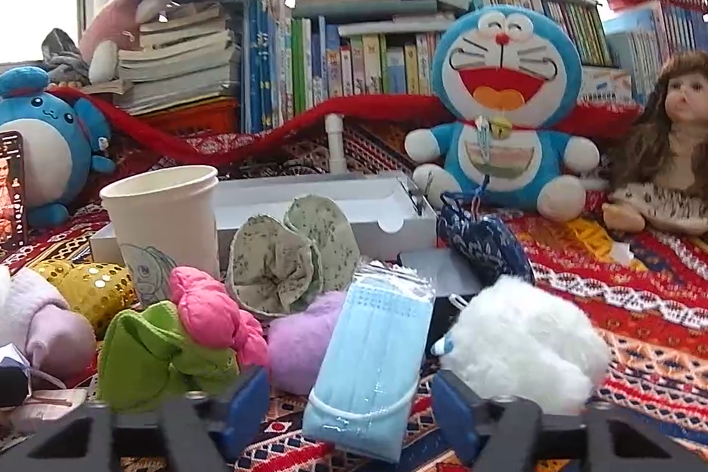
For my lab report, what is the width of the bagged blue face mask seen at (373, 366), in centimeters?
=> 3.8 centimeters
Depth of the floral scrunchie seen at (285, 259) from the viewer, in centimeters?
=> 28.2 centimeters
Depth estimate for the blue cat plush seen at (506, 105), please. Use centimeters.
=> 44.3 centimeters
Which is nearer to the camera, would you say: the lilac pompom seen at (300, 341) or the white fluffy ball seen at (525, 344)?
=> The white fluffy ball
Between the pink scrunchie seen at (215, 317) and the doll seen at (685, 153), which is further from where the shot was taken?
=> The doll
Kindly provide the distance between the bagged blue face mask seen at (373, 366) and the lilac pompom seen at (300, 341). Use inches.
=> 1.9 inches
